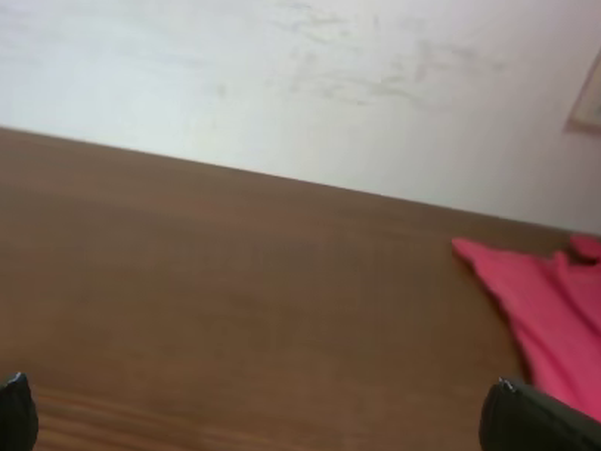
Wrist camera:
How far apart are the point at (28, 48) and the point at (5, 334) in real space, point to point? (in inches) No need to be exact.
16 inches.
The point at (498, 201) is how far from the camera? (in inches) No need to be exact.
25 inches.
Please tell me the depth of the point at (366, 331) as seen from the camera. (in inches) No need to be exact.
16 inches.
Which is farther from the spot the photo was taken from, the point at (5, 334) or the point at (222, 154)?
The point at (222, 154).
What distance is the point at (28, 48) from the camera at? (in inches) No need to be exact.
22 inches.
